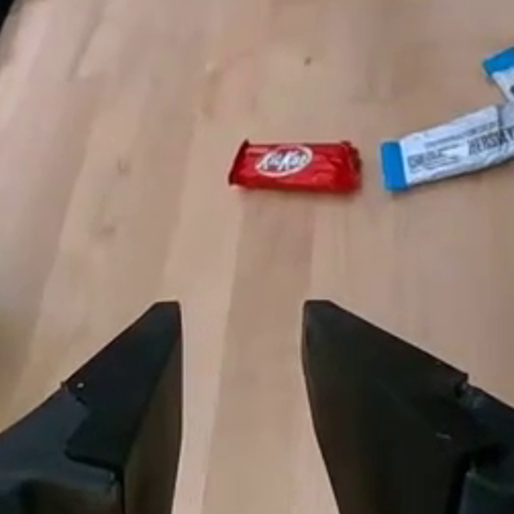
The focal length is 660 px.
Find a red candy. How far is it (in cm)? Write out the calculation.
Pixel: (313, 168)
Opposite edges: (233, 166), (360, 168)
Apparent size = sqrt((360 - 233)^2 + (168 - 166)^2) = 127 px
Actual size ≈ 8.0 cm
Depth = focal length * actual size / apparent size = 660 * 8.0 / 127 = 41.6 cm
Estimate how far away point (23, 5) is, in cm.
68.8
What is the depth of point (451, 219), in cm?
35.8
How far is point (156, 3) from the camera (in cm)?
58.6
